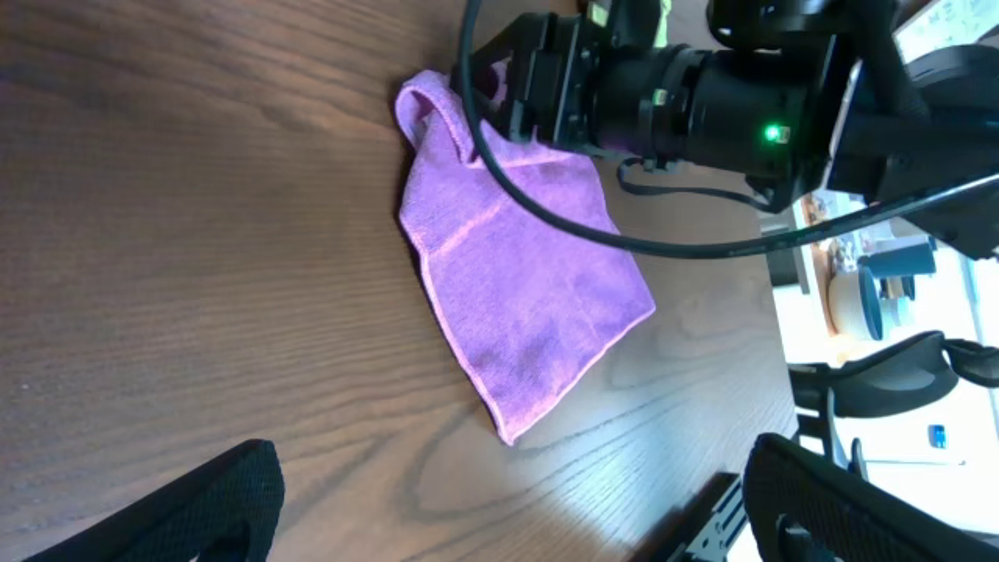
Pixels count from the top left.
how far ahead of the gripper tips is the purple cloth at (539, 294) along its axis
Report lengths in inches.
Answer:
11.9 in
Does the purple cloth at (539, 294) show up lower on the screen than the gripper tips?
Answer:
No
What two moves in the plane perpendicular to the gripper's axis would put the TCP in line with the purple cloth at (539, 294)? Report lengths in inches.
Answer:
Right by 1.2 in / down by 4.8 in
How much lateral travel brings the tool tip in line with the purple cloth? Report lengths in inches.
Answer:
Right by 1.2 in
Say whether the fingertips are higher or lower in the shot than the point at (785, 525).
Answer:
Higher
